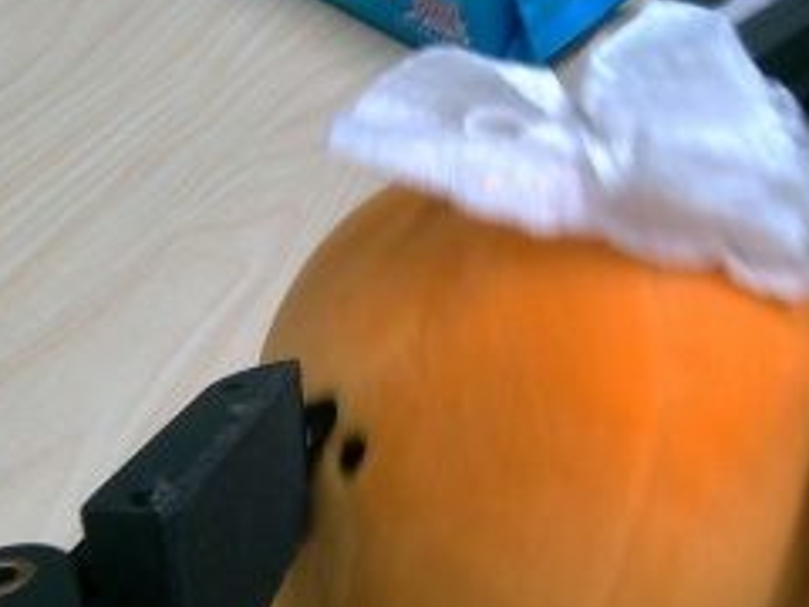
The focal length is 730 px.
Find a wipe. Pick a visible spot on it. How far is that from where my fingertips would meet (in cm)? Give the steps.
Where the fingertips would meet: pixel (571, 402), depth ≈ 11.4 cm
Wipe: pixel (605, 136), depth ≈ 10.2 cm
Ahead = object depth - fingertip depth = 10.2 - 11.4 = -1.2 cm
Right of the fingertips ≈ 0.4 cm
Down from the fingertips ≈ -3.8 cm
Distance = √(ahead² + right² + down²) = √((-1.2)² + 0.4² + (-3.8)²) = 4.0 cm
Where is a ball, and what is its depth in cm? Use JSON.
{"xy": [554, 507], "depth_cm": 9.5}
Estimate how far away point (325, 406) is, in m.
0.099
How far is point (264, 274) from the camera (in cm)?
23.7
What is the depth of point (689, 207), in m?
0.099
